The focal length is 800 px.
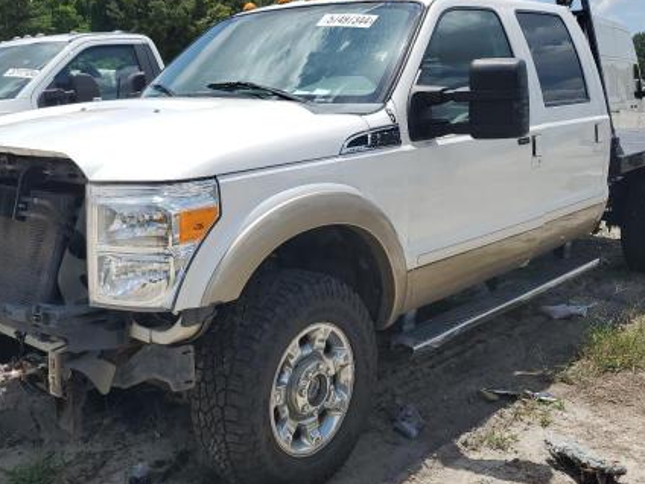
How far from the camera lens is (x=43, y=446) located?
3.73 m

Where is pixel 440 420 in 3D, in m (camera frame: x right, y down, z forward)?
(0.58, 0.89, 4.01)

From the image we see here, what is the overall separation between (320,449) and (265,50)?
2.02 meters

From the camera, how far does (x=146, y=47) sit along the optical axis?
7254 mm

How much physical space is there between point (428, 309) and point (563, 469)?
6.13 feet

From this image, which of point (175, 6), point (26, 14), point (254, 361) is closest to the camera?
point (254, 361)

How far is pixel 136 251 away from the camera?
2.63m

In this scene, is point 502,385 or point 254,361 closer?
point 254,361

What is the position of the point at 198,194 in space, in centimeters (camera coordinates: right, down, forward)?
(-42, -16, 269)

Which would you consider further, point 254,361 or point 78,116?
point 78,116

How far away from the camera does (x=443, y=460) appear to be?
361 cm

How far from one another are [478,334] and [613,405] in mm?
1170

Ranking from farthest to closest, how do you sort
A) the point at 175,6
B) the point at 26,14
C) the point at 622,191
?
the point at 175,6, the point at 26,14, the point at 622,191

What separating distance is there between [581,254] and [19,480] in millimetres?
5356

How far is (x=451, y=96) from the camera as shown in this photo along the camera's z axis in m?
3.61

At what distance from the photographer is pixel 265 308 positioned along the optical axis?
118 inches

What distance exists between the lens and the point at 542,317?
5.59 meters

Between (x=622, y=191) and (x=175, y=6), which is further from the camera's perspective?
(x=175, y=6)

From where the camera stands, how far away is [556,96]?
4.88 m

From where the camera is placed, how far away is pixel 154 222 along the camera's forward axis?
2.62m

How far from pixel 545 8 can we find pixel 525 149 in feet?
3.86

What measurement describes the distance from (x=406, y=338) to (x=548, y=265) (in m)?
2.06

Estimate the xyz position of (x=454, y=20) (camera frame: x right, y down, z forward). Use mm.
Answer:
(678, -1143, 4122)
